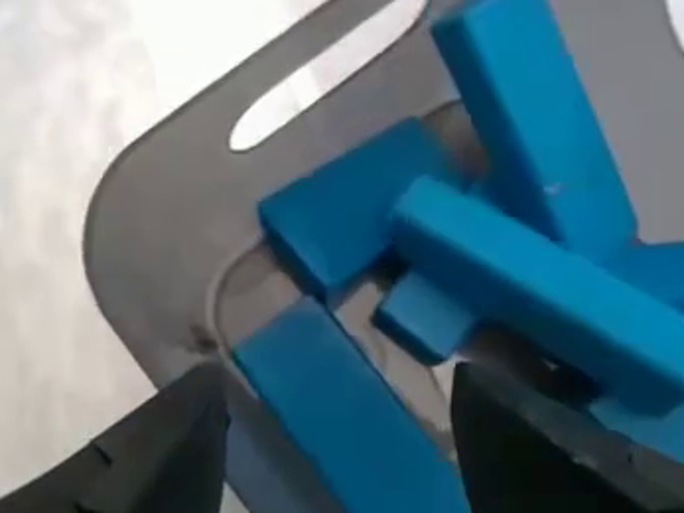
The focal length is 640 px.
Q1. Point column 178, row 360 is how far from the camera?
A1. The distance between the lens and point column 178, row 360 is 19.6 cm.

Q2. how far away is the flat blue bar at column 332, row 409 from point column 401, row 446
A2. The real-world distance between point column 401, row 446 and the flat blue bar at column 332, row 409 is approximately 2.0 cm.

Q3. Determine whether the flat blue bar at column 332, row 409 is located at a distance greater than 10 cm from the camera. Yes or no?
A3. Yes

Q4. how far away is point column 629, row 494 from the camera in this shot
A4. In this image, the depth of point column 629, row 494 is roughly 6.3 cm.

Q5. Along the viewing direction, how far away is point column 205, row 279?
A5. Looking through the camera, point column 205, row 279 is about 20.2 cm away.

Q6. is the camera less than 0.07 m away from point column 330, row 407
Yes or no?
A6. No

